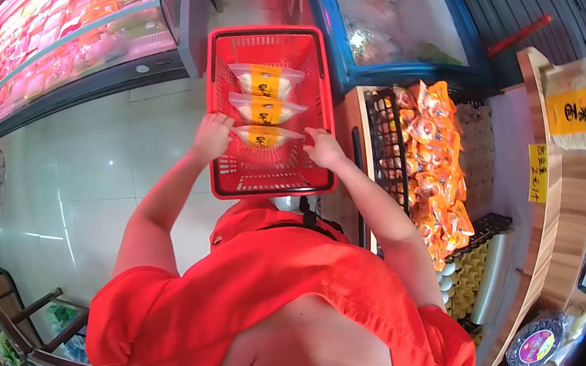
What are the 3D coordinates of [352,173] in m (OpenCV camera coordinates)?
(0.107, -0.015, 0.418)

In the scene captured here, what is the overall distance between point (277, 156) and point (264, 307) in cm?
65.0

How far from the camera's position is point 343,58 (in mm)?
575

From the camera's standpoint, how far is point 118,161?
106.2 centimetres

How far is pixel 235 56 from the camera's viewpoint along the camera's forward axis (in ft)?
2.088

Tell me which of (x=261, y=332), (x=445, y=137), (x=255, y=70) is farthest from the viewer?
(x=255, y=70)

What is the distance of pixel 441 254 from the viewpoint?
448mm

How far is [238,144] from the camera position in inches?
30.93

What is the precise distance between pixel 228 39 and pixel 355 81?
0.376 m

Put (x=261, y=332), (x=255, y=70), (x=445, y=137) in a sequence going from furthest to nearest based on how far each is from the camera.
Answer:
(x=255, y=70), (x=445, y=137), (x=261, y=332)

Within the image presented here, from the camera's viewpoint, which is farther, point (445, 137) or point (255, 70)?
point (255, 70)

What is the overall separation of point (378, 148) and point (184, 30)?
634 mm

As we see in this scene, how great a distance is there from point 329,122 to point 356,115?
9.1cm

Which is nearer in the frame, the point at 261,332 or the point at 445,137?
the point at 261,332

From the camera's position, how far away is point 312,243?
264 millimetres

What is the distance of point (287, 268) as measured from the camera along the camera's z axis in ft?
0.729

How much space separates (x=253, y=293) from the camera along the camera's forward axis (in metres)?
0.193

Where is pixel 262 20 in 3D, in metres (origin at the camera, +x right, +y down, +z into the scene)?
(-0.160, -0.944, 1.127)

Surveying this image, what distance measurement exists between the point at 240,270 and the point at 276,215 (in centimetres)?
21.8

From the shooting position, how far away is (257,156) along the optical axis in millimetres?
793

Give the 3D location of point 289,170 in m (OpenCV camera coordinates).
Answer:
(-0.013, -0.044, 0.807)

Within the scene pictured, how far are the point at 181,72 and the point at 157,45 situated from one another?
0.133 meters
